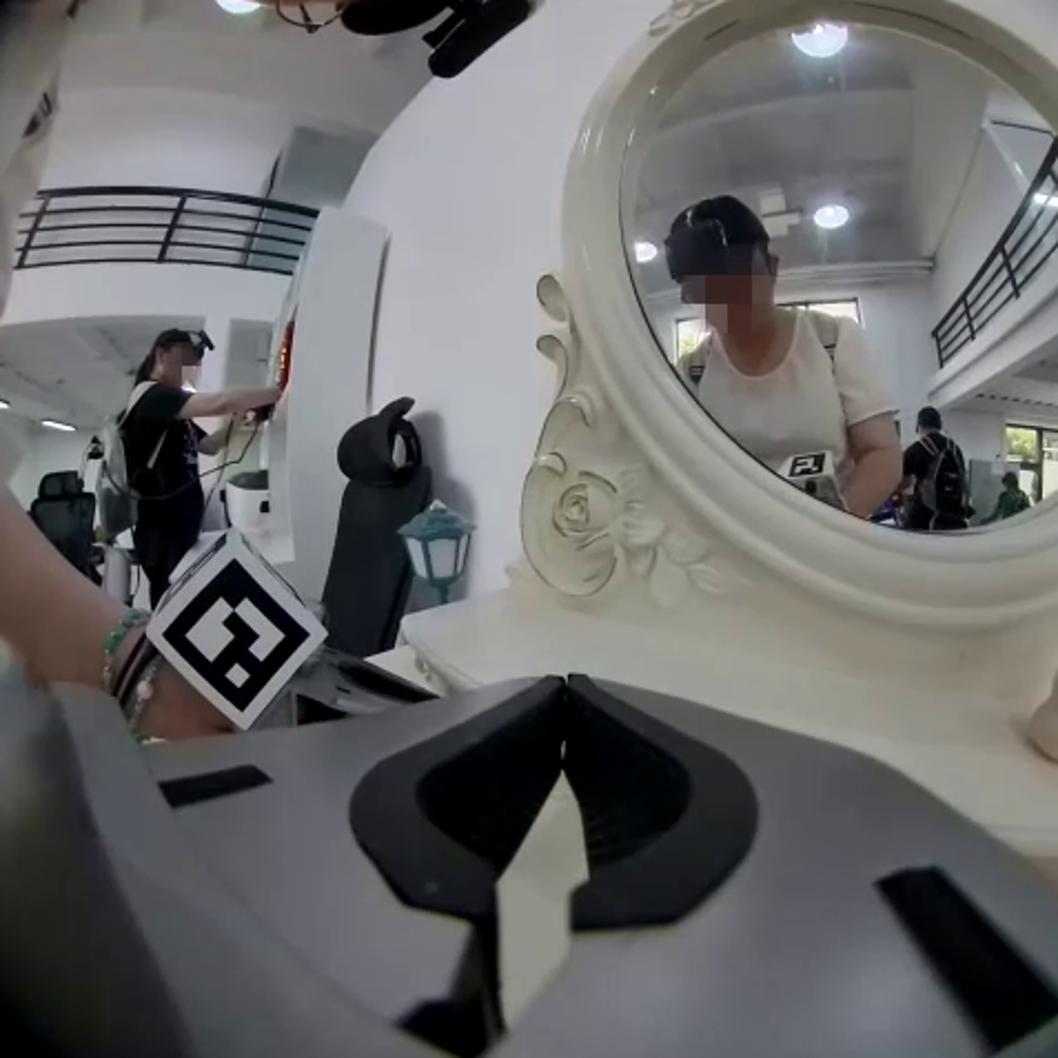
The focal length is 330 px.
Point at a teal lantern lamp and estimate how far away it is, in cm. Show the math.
Pixel: (435, 537)
Endpoints: (418, 516), (463, 571)
Size in pixels = sqrt((463 - 418)**2 + (571 - 516)**2) = 71 px
Actual size ~ 7.5 cm
Distance = focal length * actual size / size in pixels = 330 * 7.5 / 71 = 34.9 cm
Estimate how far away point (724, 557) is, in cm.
22.1
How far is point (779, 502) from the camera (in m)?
0.185
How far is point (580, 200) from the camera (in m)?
0.254
